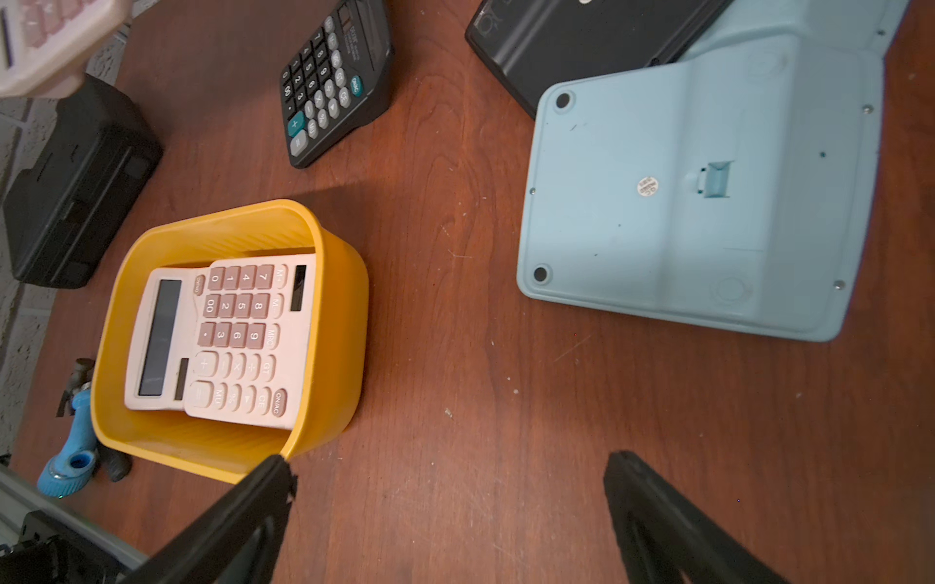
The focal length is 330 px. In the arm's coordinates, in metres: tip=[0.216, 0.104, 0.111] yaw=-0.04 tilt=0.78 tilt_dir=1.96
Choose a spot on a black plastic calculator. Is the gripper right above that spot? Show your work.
Black plastic calculator: pixel (336, 76)
Going straight down, the gripper lands at: (523, 421)
Gap right in the image ≈ -0.143 m
Gap up in the image ≈ 0.255 m
Image right, in the arm's axes = (cos(yaw), sin(yaw)) = (cos(-0.04), sin(-0.04)) = (0.999, -0.040)
Image up, in the arm's axes = (-sin(yaw), cos(yaw)) = (0.040, 0.999)
Move = gap right · image right + gap up · image up = -0.143 · (0.999, -0.040) + 0.255 · (0.040, 0.999) = (-0.133, 0.260) m
Goal = tip + move = (0.216, 0.104) + (-0.133, 0.260) = (0.083, 0.364) m
Distance to move = √((-0.133)² + 0.260²) = 0.292 m
Lined up (within 0.02 m)? 0.292 ≥ 0.02, so no
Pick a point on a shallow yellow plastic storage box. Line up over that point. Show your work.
Shallow yellow plastic storage box: pixel (209, 441)
Going straight down, the gripper lands at: (523, 421)
Gap right in the image ≈ -0.222 m
Gap up in the image ≈ -0.021 m
Image right, in the arm's axes = (cos(yaw), sin(yaw)) = (cos(-0.04), sin(-0.04)) = (0.999, -0.040)
Image up, in the arm's axes = (-sin(yaw), cos(yaw)) = (0.040, 0.999)
Move = gap right · image right + gap up · image up = -0.222 · (0.999, -0.040) + (-0.021) · (0.040, 0.999) = (-0.223, -0.012) m
Goal = tip + move = (0.216, 0.104) + (-0.223, -0.012) = (-0.007, 0.092) m
Distance to move = √((-0.223)² + (-0.012)²) = 0.223 m
Lined up before the move (within 0.02 m)? 0.223 ≥ 0.02, so no
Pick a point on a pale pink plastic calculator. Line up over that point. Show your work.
Pale pink plastic calculator: pixel (222, 331)
Going straight down, the gripper lands at: (523, 421)
Gap right in the image ≈ -0.226 m
Gap up in the image ≈ 0.054 m
Image right, in the arm's axes = (cos(yaw), sin(yaw)) = (cos(-0.04), sin(-0.04)) = (0.999, -0.040)
Image up, in the arm's axes = (-sin(yaw), cos(yaw)) = (0.040, 0.999)
Move = gap right · image right + gap up · image up = -0.226 · (0.999, -0.040) + 0.054 · (0.040, 0.999) = (-0.224, 0.063) m
Goal = tip + move = (0.216, 0.104) + (-0.224, 0.063) = (-0.008, 0.167) m
Distance to move = √((-0.224)² + 0.063²) = 0.233 m
Lined up before the move (within 0.02 m)? 0.233 ≥ 0.02, so no
